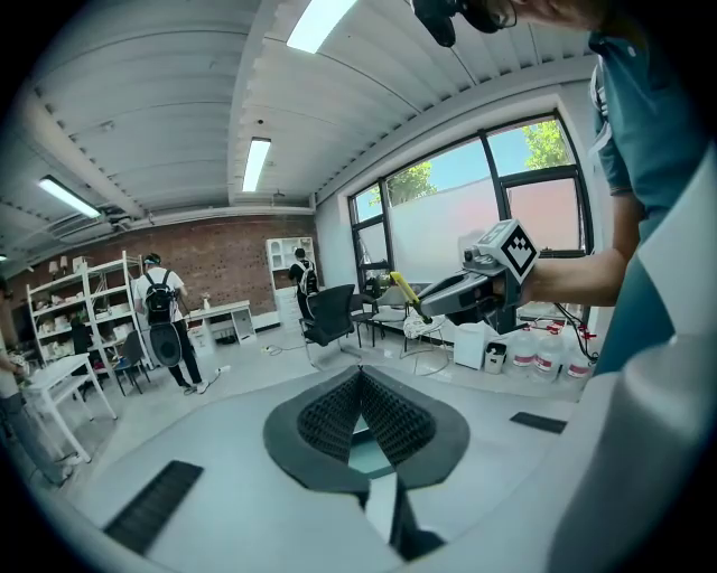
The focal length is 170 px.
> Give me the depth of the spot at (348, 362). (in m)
2.17 meters
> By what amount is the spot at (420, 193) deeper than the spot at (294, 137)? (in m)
0.64 meters
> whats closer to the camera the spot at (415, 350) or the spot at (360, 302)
the spot at (415, 350)
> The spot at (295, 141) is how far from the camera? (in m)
1.93 meters
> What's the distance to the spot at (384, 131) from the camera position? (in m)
2.01 meters
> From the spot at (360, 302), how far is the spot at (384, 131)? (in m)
2.83 meters
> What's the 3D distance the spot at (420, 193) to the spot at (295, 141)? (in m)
2.06 meters
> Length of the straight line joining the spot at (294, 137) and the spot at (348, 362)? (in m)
3.21 meters
